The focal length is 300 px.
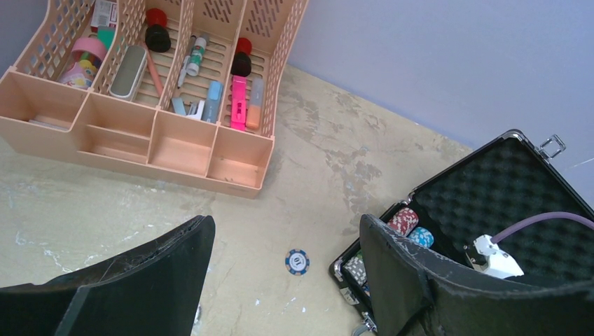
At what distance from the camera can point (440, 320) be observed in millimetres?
65

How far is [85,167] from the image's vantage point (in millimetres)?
412

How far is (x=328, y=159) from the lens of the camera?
0.581 metres

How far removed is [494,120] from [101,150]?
0.784 m

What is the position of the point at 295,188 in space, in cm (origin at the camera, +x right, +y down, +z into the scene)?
(-1.1, 3.1, 52.5)

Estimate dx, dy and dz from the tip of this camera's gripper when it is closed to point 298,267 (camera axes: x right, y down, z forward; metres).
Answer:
(0.004, 0.123, 0.316)

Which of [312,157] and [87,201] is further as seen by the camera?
[312,157]

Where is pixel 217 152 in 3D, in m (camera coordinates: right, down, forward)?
(-0.133, -0.028, 0.478)

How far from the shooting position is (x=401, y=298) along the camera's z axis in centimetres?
8.9

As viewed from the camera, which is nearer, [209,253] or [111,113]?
[209,253]

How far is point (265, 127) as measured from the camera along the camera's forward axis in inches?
19.83

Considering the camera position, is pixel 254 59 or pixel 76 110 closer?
pixel 76 110

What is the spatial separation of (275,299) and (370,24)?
1.615 feet

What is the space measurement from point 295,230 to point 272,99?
0.729ft

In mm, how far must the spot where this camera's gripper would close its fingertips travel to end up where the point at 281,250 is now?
335

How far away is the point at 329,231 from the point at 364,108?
12.30 inches

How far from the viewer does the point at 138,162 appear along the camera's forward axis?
0.405 metres

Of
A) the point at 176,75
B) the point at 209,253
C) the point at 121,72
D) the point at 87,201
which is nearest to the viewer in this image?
the point at 209,253

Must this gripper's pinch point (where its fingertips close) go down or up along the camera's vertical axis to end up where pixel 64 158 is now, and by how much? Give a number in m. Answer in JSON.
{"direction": "up", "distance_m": 0.041}

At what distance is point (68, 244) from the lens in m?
0.369

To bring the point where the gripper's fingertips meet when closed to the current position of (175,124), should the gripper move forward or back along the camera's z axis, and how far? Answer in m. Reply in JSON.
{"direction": "forward", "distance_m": 0.269}

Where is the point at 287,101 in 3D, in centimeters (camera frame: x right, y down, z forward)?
(-2.8, -14.0, 60.7)

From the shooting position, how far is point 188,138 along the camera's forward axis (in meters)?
0.448

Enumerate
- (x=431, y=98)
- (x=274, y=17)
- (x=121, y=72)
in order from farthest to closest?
(x=431, y=98), (x=274, y=17), (x=121, y=72)

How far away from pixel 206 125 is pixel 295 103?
9.47 inches

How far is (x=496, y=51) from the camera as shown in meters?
0.547

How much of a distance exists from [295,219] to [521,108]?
0.557 m
